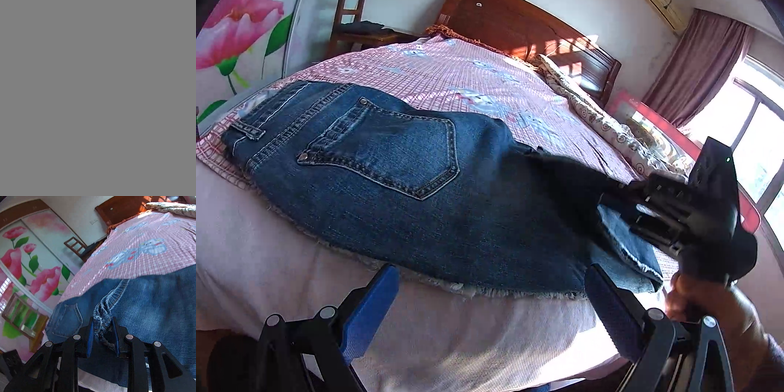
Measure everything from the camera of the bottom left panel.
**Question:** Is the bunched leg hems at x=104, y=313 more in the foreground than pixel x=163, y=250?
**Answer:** Yes

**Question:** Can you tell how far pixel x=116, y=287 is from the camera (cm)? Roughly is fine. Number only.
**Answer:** 21

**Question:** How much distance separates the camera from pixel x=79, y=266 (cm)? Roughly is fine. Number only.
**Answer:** 177

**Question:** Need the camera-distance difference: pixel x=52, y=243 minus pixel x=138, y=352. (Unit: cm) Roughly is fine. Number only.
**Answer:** 134

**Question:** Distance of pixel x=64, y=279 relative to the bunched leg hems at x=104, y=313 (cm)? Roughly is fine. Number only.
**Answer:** 153

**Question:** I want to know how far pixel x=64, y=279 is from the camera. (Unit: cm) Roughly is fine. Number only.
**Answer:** 151

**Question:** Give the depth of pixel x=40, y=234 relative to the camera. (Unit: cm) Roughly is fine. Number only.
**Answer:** 120

